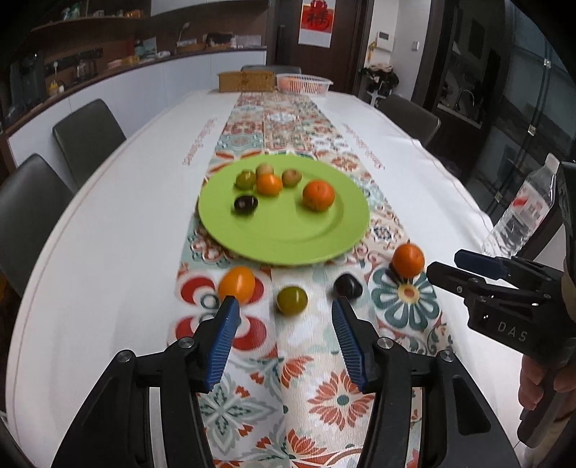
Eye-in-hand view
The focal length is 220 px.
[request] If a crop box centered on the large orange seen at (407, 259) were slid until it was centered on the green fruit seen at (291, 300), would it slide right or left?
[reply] left
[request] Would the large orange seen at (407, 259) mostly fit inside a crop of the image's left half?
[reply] no
